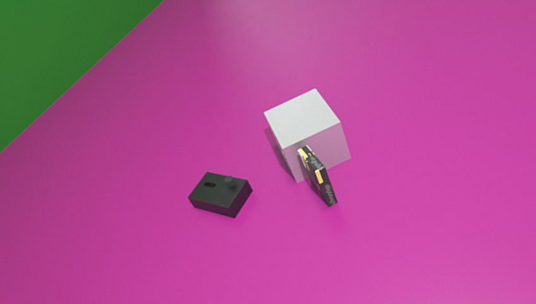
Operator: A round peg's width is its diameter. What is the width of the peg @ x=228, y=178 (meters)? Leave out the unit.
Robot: 0.011
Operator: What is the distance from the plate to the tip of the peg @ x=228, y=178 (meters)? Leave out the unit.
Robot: 0.009
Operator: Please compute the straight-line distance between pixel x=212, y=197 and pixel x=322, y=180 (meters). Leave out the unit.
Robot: 0.148
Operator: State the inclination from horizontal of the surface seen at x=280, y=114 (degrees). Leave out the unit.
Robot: 0
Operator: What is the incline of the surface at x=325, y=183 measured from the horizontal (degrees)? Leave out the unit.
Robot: 90
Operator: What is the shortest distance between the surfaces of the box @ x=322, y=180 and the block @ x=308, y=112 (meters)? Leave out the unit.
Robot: 0.012
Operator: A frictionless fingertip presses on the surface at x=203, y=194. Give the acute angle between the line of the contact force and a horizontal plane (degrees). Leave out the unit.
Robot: 90
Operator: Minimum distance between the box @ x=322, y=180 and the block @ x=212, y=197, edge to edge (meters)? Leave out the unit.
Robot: 0.077
